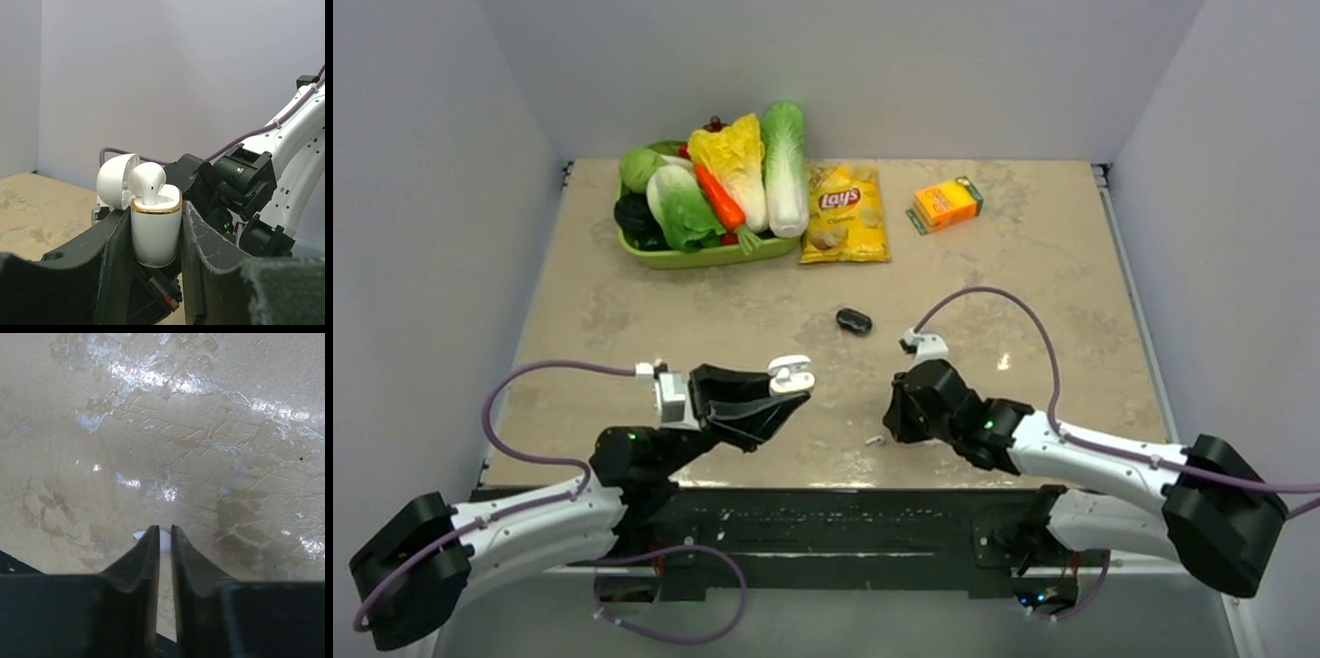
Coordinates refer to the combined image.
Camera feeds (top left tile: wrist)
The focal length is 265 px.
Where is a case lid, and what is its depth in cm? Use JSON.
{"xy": [116, 179], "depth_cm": 10.7}
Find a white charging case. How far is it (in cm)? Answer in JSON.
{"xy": [154, 231], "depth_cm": 10.7}
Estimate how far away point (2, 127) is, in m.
0.786
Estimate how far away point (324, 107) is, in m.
0.393
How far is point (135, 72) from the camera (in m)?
0.781
